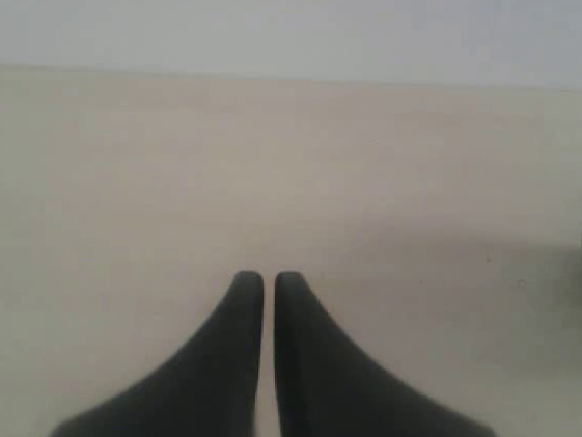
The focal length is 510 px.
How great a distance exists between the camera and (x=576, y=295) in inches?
14.57

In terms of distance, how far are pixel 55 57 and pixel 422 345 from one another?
0.554 metres

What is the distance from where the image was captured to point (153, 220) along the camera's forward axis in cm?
41.2

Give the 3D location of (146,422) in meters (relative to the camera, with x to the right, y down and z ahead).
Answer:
(-0.015, 0.022, 0.056)

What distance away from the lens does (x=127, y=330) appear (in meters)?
0.326

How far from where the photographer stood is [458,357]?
32.2 centimetres

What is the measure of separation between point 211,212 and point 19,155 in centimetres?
20.6

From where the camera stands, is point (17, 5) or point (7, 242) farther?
point (17, 5)

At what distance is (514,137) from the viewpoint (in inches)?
21.83

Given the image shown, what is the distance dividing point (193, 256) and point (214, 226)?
0.125 ft

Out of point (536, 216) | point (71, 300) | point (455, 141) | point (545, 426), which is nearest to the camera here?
point (545, 426)

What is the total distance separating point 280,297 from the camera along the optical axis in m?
0.103

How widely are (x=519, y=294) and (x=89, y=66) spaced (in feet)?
1.801

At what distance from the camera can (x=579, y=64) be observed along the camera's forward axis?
0.644m

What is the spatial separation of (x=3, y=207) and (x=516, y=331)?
0.395 m

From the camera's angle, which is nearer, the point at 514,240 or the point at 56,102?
the point at 514,240

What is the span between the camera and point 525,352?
32.5cm

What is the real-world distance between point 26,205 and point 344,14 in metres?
0.405

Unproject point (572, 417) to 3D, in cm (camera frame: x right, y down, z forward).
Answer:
(15.3, 10.8, 29.3)

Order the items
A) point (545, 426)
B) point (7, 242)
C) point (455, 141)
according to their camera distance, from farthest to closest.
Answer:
1. point (455, 141)
2. point (7, 242)
3. point (545, 426)

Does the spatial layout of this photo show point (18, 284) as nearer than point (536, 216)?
Yes

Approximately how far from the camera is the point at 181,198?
438 mm

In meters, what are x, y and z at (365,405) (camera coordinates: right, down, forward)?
(0.009, 0.022, 0.063)
